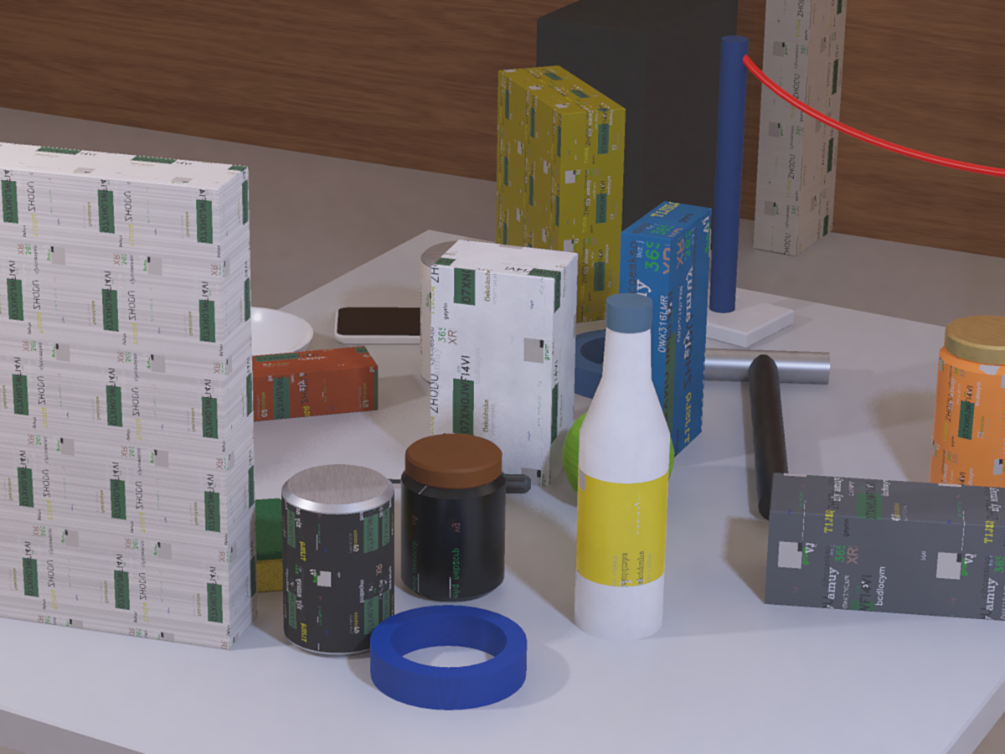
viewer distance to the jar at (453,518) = 1.79 m.
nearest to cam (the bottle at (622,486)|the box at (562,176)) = The bottle.
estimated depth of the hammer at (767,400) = 2.11 m.
